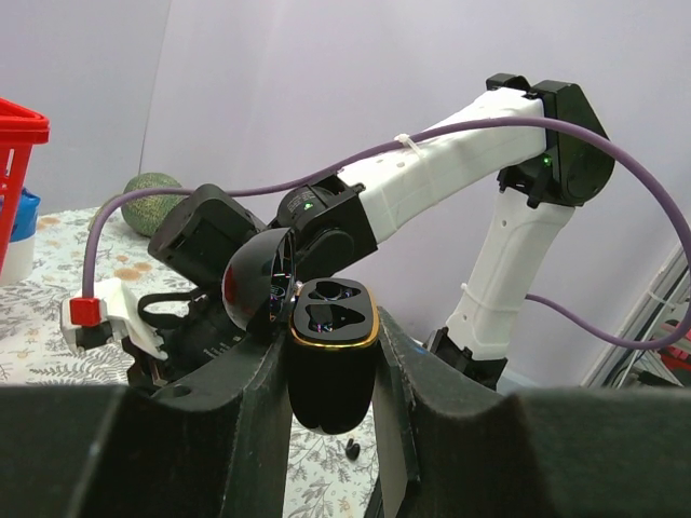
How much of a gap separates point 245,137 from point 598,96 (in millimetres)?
634

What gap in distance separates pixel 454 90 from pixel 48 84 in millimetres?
689

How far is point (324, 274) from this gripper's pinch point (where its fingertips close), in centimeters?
18.6

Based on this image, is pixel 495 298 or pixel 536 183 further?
pixel 495 298

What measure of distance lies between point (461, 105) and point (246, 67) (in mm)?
422

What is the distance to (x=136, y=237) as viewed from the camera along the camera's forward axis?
0.795 metres

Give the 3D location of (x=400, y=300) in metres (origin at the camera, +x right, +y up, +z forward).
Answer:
(0.126, -0.075, 0.848)

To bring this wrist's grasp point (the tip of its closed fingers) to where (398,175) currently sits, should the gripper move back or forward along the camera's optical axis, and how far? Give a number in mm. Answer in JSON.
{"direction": "forward", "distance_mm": 195}

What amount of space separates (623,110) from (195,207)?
679mm

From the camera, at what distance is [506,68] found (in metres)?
0.689

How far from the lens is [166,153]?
937 mm

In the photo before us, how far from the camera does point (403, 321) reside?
0.857m

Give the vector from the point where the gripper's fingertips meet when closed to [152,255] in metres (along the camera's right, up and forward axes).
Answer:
(-0.134, 0.024, 0.160)

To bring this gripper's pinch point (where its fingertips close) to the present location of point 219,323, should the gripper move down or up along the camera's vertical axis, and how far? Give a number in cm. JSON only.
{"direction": "down", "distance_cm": 3.1}

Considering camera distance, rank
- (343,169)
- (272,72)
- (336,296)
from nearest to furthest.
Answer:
(336,296), (343,169), (272,72)

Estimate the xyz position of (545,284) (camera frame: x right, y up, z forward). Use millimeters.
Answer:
(372, -38, 750)

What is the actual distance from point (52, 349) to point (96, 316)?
0.242m

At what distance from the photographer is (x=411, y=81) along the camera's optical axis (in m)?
0.740

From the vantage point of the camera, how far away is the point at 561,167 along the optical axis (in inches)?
14.83

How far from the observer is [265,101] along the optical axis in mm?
834

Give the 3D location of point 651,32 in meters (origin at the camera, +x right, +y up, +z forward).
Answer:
(0.464, 0.339, 0.618)

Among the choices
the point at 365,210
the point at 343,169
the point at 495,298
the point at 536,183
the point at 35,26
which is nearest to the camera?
the point at 365,210

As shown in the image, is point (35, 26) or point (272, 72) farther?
point (272, 72)

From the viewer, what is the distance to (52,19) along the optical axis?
2.203ft

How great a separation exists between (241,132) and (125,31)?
27.5 cm

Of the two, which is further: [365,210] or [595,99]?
[595,99]

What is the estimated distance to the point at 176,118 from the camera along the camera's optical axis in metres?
0.908
